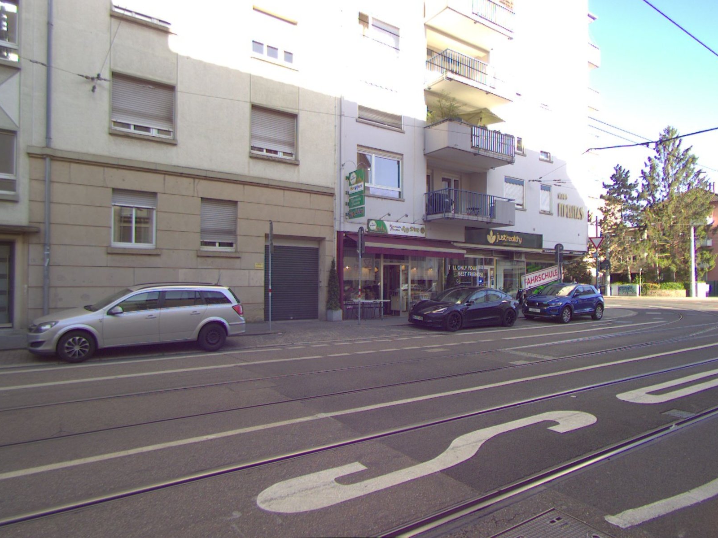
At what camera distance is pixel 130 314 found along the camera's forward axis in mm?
9255

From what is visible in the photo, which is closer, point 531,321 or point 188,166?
point 188,166

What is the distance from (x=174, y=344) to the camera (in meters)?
10.3

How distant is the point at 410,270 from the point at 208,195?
9445 mm

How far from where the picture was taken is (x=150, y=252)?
42.8ft

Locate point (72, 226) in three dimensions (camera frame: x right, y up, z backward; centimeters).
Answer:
(-782, 112, -1197)

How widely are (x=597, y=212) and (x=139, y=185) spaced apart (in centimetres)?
7255

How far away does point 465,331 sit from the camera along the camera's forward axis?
1366cm

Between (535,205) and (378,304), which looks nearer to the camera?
(378,304)

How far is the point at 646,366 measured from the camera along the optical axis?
25.5 feet

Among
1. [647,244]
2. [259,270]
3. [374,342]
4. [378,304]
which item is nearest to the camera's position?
[374,342]

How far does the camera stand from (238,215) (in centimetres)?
1458

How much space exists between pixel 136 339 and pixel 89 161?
5844 millimetres

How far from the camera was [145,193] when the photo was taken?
13175 millimetres

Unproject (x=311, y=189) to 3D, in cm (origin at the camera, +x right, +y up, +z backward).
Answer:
(-173, 279, -1611)

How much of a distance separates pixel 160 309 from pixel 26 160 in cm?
589

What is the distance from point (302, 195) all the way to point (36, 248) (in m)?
8.07

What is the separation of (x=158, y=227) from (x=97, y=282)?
2.21 meters

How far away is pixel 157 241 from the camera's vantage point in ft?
43.2

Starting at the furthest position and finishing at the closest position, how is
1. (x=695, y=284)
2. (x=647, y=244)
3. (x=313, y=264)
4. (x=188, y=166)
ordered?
(x=647, y=244), (x=695, y=284), (x=313, y=264), (x=188, y=166)

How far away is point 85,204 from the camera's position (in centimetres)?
1211

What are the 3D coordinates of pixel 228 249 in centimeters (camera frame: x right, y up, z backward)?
(-425, 59, -1431)

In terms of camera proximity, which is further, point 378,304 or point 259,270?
point 378,304
